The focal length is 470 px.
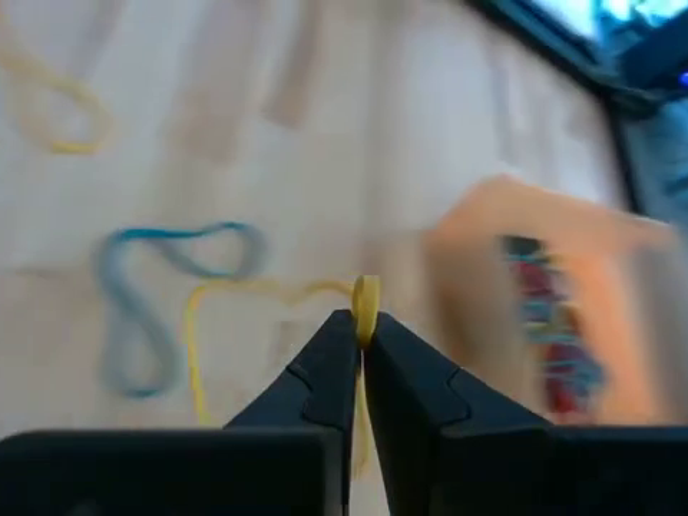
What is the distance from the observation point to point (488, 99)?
18.16 inches

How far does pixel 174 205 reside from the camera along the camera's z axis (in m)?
0.243

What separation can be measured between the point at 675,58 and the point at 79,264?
3474 millimetres

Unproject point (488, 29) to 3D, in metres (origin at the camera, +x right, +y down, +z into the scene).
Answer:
(0.158, -0.252, 0.519)

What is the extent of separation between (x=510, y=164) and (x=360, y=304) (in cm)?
38.2

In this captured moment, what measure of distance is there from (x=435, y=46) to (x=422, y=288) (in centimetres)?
25.6

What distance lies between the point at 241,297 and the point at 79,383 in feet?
0.279

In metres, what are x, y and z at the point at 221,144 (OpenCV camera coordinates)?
(-0.072, -0.067, 0.273)

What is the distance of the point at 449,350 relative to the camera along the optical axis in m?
0.303

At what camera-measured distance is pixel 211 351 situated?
0.227m

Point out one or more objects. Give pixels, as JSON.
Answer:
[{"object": "yellow rubber band", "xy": [212, 337]}]

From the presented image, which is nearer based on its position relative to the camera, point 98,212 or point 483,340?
point 98,212

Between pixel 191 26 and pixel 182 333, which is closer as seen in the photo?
pixel 182 333

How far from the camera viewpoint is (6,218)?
197mm

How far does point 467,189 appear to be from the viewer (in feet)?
1.272

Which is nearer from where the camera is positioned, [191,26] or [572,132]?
[191,26]

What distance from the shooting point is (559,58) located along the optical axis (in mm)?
572

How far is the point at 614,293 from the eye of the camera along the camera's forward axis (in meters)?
0.452
